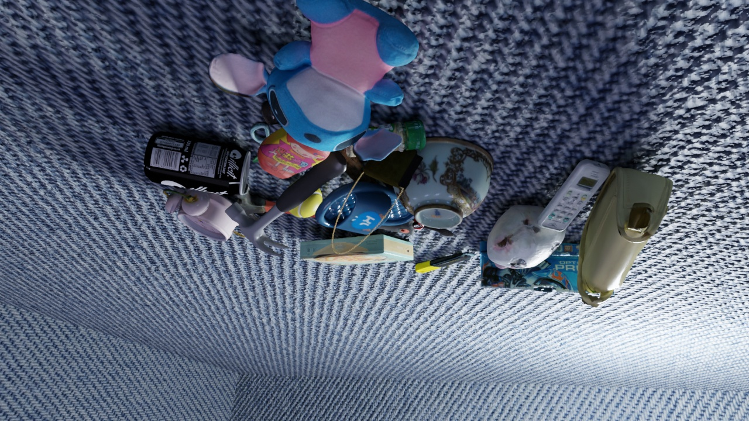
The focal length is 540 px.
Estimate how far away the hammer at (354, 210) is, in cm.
100.2
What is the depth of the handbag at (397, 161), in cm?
76.4
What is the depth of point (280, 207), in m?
0.85
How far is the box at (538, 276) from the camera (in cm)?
105.5
